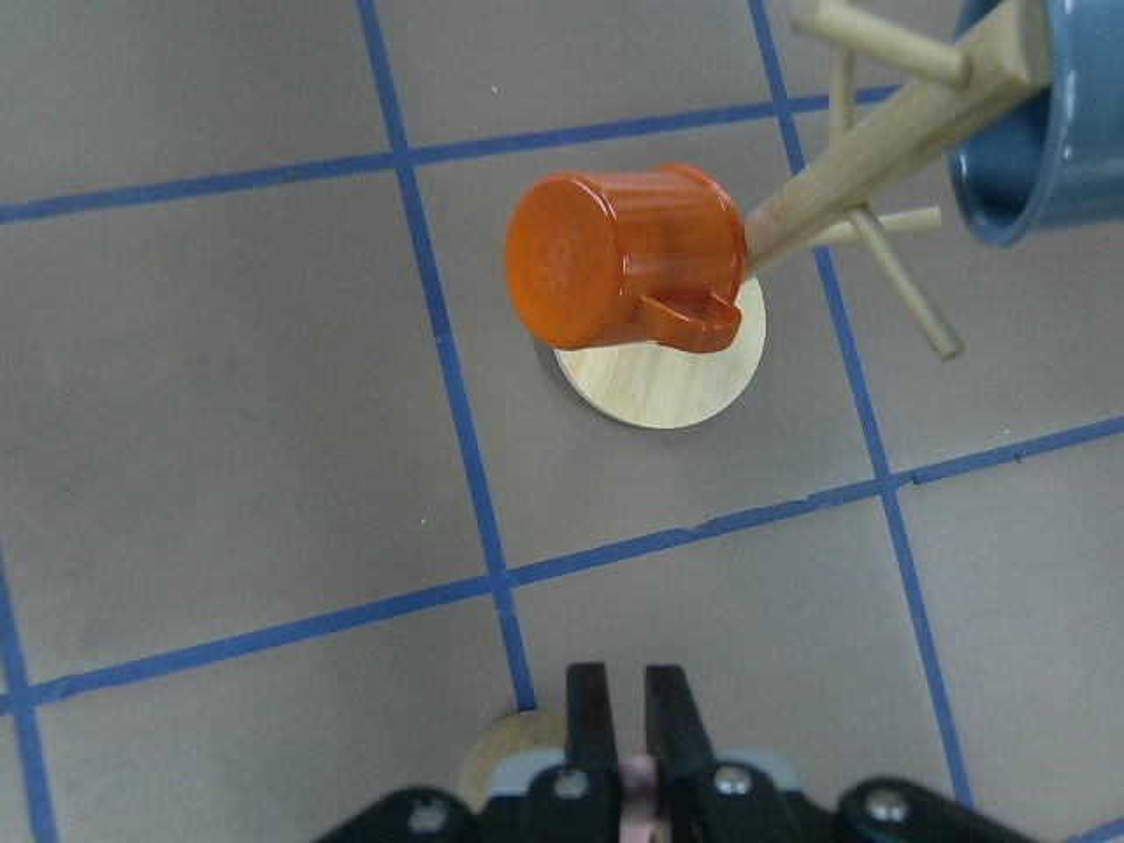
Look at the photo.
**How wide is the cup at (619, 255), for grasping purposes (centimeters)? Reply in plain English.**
6.3 centimeters

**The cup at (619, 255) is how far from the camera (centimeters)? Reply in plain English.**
Its depth is about 28.8 centimeters.

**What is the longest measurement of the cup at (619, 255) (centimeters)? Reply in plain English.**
Roughly 9.5 centimeters.

